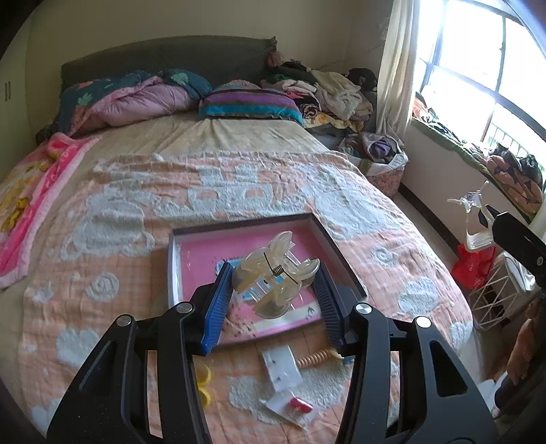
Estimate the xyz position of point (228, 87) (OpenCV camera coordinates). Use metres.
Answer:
(-0.270, -0.804, 1.110)

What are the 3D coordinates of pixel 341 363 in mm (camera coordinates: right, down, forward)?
(108, 227, 257)

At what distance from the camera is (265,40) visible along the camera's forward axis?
1497 mm

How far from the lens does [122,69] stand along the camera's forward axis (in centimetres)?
113.8

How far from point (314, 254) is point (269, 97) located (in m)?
1.028

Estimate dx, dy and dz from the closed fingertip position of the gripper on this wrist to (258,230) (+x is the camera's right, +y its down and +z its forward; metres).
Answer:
(-0.028, -0.008, 0.304)

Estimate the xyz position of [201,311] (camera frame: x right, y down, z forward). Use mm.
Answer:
(-29, 38, 76)

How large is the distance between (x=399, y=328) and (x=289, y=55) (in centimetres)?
234.0

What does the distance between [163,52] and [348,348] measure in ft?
7.001

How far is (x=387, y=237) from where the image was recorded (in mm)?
487

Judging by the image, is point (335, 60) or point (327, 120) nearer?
point (327, 120)

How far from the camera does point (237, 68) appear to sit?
1.543m

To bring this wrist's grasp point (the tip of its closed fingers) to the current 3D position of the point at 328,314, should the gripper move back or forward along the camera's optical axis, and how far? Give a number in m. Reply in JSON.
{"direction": "back", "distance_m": 0.044}

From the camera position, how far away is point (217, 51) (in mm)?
1402

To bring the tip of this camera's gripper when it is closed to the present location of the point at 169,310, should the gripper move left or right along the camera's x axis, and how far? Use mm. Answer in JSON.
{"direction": "left", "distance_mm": 42}

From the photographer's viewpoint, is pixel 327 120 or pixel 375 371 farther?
pixel 327 120

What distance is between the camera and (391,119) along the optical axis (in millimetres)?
1500

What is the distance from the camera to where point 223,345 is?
232 millimetres

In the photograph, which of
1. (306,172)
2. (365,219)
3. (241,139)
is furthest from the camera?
(241,139)

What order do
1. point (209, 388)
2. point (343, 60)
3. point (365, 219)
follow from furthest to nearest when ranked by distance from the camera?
point (343, 60), point (365, 219), point (209, 388)

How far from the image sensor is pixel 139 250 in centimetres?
35.3

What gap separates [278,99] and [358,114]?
868mm

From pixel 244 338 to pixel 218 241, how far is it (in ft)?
0.692

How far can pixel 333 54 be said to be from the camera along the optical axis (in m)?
1.736

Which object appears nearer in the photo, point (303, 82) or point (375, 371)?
point (375, 371)

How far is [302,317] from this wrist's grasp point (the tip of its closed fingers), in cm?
22.3

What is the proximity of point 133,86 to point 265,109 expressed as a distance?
0.817m
